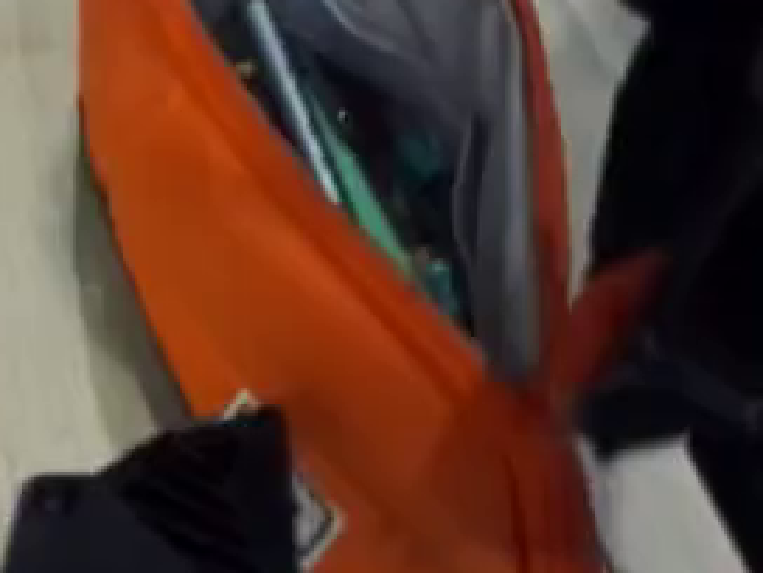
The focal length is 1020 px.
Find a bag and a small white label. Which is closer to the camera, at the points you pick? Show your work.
Bag: pixel (453, 560), depth: about 19.0 cm
Small white label: pixel (329, 526), depth: about 21.0 cm
Depths: 19.0 < 21.0
Answer: bag
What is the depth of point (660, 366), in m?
0.121
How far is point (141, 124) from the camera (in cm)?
23.2
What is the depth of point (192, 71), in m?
0.219
